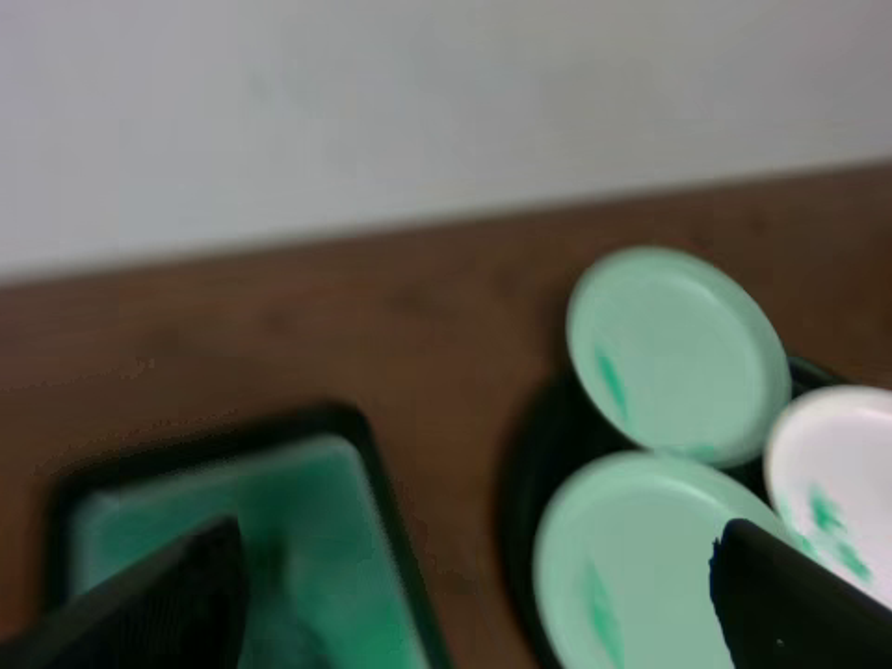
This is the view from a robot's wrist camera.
side shift to align with the green rectangular sponge tray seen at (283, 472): left: 12.8 cm
distance camera to the green rectangular sponge tray: 39.0 cm
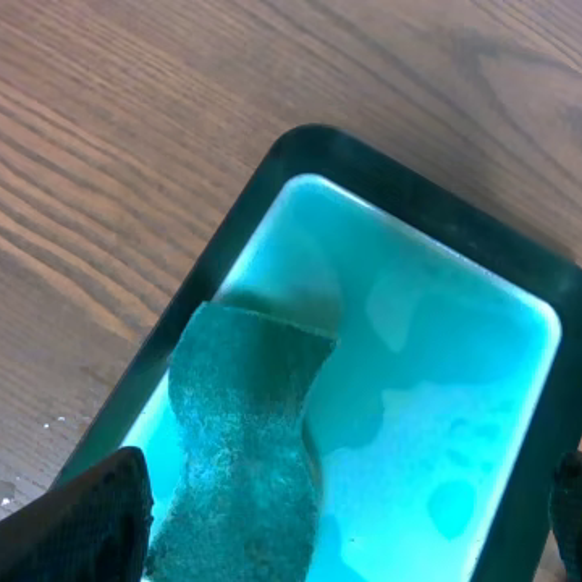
side shift to align with the green rectangular sponge tray seen at (471, 320): right: 6.3 cm
distance camera to the green rectangular sponge tray seen at (471, 320): 27.7 cm
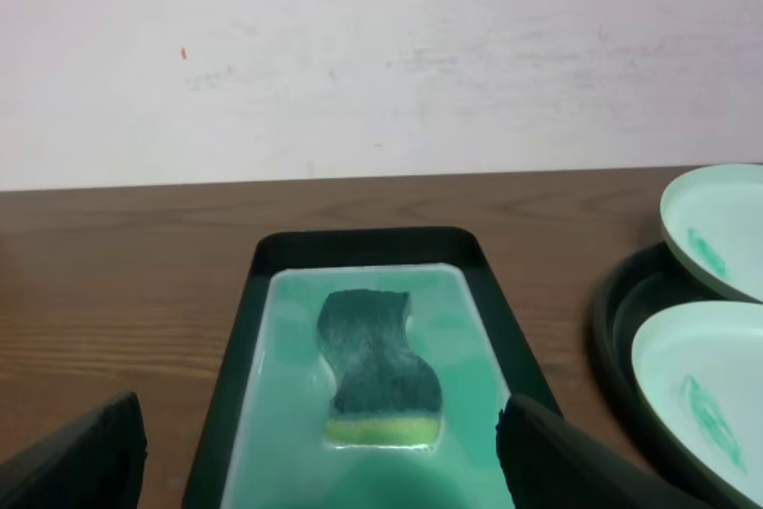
side shift to align with the sponge: right: 4.3 cm
distance camera to the white plate seen at (702, 341): 30.9 cm
